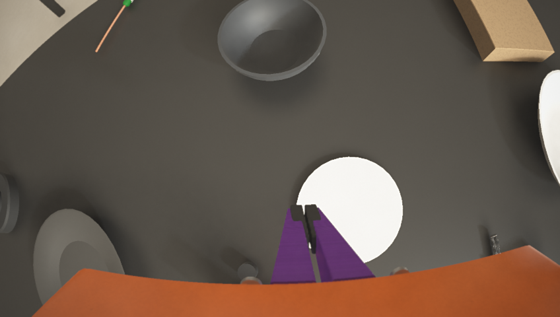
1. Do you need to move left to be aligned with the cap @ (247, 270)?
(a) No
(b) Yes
(b) Yes
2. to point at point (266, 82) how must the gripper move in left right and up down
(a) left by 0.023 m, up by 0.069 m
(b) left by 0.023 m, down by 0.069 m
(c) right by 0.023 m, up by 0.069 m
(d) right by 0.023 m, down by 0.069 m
(a) left by 0.023 m, up by 0.069 m
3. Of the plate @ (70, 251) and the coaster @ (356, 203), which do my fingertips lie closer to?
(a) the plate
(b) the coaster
(b) the coaster
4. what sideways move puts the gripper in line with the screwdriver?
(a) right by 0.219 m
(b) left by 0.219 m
(b) left by 0.219 m
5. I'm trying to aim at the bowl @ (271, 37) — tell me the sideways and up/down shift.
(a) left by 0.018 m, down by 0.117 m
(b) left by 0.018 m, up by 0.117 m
(b) left by 0.018 m, up by 0.117 m
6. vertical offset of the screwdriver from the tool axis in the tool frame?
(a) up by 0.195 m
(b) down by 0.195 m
(a) up by 0.195 m
